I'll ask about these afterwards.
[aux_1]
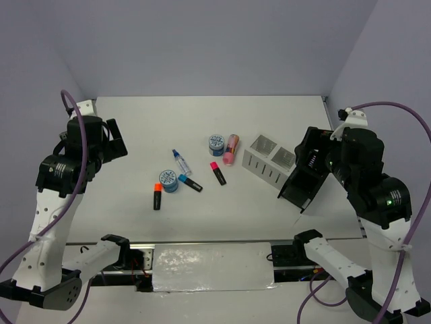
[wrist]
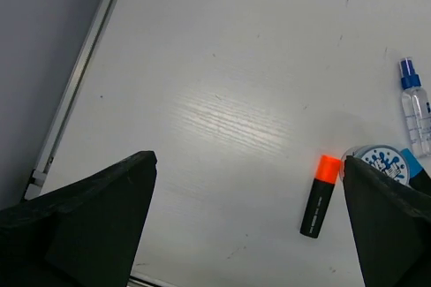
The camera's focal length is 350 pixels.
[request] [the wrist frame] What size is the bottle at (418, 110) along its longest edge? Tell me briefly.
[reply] The actual length of the bottle at (418, 110) is close to 5 inches.
